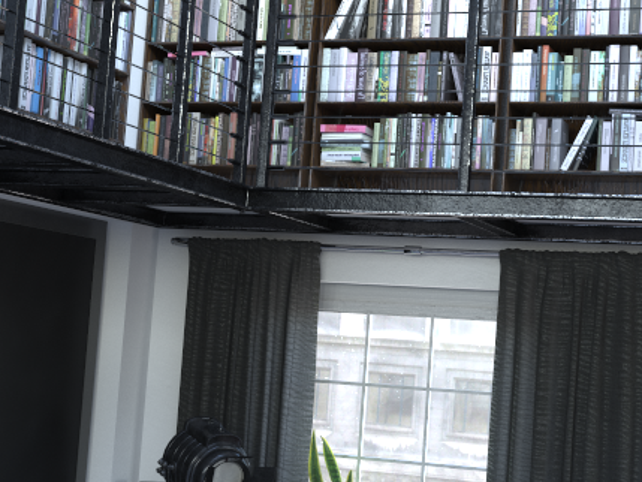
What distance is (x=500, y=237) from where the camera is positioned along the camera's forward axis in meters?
5.84

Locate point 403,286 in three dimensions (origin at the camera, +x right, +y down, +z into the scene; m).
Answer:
(0.39, 0.21, 6.21)

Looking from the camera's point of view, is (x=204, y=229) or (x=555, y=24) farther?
(x=204, y=229)

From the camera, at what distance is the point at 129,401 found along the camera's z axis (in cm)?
639

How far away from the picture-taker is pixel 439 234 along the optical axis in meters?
5.95

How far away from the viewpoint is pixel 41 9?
516cm

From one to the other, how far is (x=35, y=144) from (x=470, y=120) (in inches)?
69.0

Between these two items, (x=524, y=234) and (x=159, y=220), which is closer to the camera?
(x=524, y=234)

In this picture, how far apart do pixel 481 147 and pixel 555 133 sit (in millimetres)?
336

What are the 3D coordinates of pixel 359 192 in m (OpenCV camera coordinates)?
(0.15, -0.19, 5.19)

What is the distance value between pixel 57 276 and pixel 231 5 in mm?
1496

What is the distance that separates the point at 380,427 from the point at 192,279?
114 centimetres

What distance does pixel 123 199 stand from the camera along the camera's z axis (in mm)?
5609

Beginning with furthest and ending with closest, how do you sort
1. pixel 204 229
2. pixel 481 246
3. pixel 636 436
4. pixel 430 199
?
1. pixel 204 229
2. pixel 481 246
3. pixel 636 436
4. pixel 430 199

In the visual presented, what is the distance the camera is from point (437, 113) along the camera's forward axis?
6026mm

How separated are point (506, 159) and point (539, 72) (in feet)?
1.31

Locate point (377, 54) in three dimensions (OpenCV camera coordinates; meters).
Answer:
(0.26, -0.84, 5.96)

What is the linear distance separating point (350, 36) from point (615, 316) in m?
1.73

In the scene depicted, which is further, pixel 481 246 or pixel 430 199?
pixel 481 246

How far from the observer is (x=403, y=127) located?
5.88 meters

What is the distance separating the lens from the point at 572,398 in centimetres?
560

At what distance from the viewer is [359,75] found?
5978mm

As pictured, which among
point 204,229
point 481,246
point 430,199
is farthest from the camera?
point 204,229
